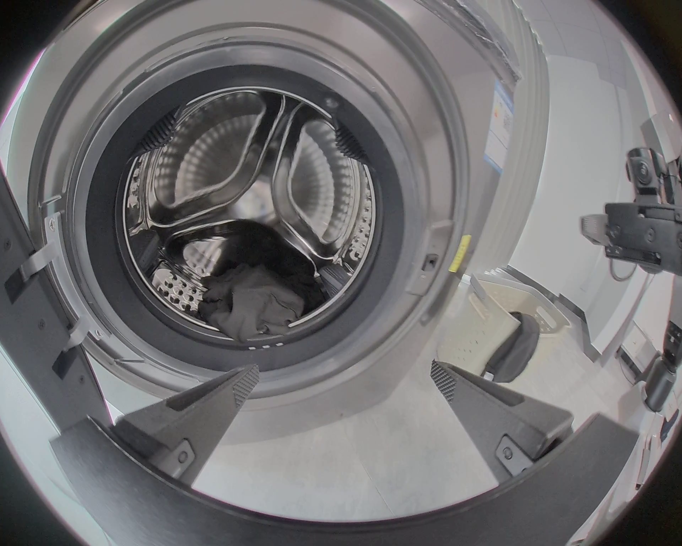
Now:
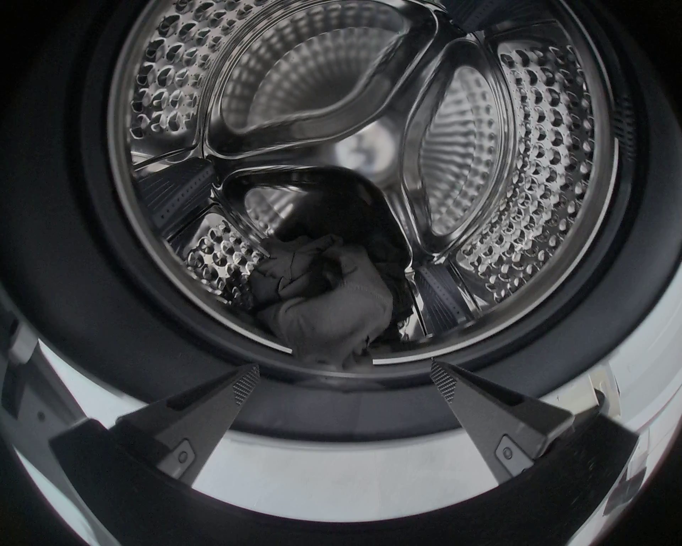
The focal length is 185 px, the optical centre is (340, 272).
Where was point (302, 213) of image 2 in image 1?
[227, 254]
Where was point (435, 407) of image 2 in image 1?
[322, 344]
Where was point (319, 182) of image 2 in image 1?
[235, 230]
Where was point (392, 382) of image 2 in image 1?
[295, 338]
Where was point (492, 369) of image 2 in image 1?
[351, 310]
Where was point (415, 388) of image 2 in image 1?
[309, 338]
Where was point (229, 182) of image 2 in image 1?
[170, 243]
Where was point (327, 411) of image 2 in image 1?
[255, 361]
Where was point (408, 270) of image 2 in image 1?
[316, 275]
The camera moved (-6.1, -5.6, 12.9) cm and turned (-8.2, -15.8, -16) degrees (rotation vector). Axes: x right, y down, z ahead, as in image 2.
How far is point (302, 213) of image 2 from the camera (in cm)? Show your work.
In image 1: (227, 254)
Lens distortion: too large to triangulate
Depth ≈ 32.2 cm
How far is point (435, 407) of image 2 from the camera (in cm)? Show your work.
In image 1: (322, 344)
Lens distortion: too large to triangulate
Depth ≈ 13.0 cm
